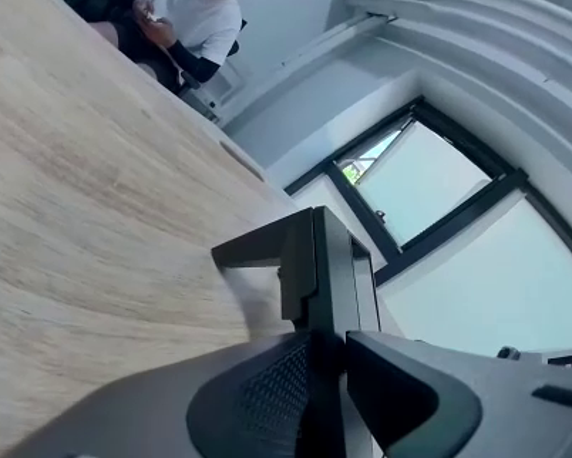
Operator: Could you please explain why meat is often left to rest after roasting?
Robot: Resting helps the meat hold on to its juices when it is cut.
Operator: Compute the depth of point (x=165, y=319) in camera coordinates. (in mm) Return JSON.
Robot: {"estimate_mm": 110}
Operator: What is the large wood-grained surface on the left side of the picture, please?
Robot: A wooden tabletop
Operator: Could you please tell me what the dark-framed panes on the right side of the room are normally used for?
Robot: Letting in light and air
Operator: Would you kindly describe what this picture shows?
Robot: A tilted close-up view from a gripper shows its dark jaws over a light wooden table beside a black angular object, with a seated person in a white top and dark-framed windows in the background.
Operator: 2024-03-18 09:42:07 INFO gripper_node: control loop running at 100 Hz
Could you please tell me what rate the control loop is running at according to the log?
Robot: 100 Hz
